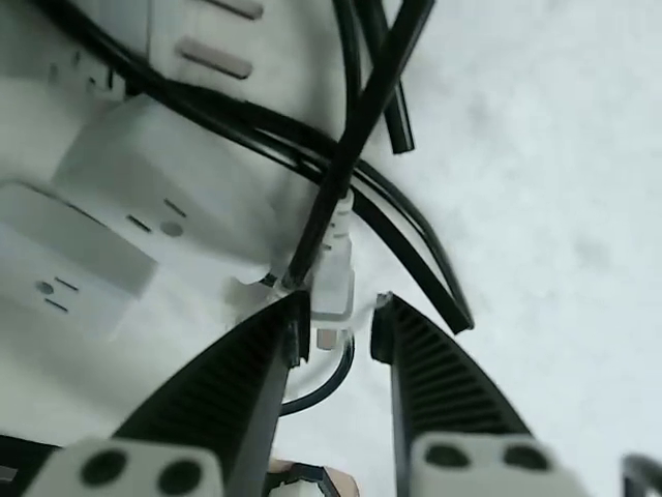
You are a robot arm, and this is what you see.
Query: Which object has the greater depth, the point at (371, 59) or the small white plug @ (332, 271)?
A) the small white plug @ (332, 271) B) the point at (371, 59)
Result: A)
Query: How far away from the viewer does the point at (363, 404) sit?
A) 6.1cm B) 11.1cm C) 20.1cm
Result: C)
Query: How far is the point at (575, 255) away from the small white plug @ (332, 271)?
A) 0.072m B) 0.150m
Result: A)
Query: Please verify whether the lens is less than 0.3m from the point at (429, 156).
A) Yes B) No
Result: A)
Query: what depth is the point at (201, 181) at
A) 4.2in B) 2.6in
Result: A)
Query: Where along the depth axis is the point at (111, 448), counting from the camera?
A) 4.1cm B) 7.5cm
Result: B)
